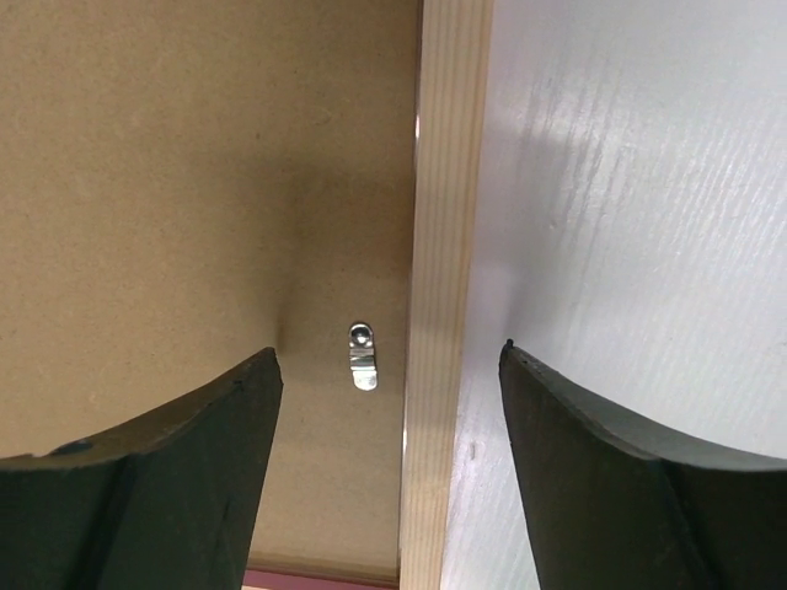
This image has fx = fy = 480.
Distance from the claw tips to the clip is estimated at 0.014 m.
